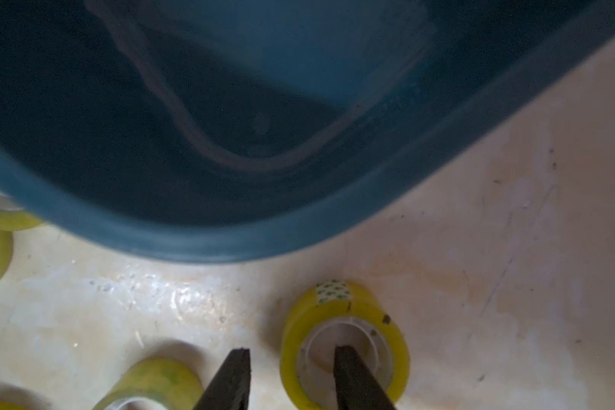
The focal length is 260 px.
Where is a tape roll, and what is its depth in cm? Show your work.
Pixel: (336, 315)
Endpoints: (280, 375), (396, 326)
Size in the image = sqrt((396 - 280)**2 + (375 - 326)**2) = 126 px
Real size ~ 4.6 cm
Distance = focal length * real size / size in the image = 260 * 4.6 / 126 = 9.5 cm
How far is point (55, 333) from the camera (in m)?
0.114
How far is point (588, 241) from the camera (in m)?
0.109
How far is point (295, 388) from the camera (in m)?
0.097
